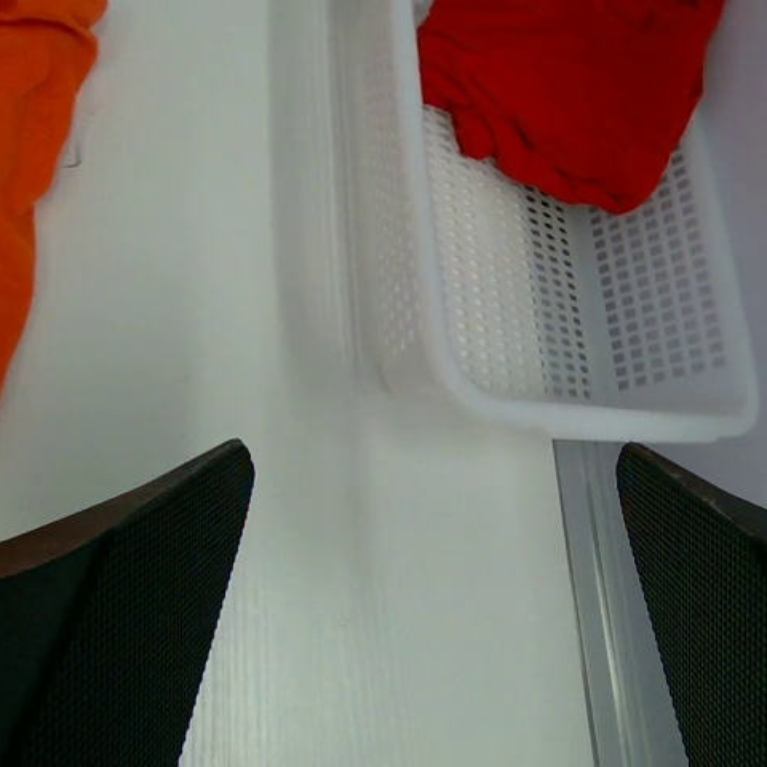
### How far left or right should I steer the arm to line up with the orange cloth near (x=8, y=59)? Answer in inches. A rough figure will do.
7 in left

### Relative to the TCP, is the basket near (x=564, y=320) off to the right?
yes

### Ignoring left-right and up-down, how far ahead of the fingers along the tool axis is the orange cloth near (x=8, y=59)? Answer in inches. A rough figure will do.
8 in

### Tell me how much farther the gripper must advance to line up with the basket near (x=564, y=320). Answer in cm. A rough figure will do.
25 cm

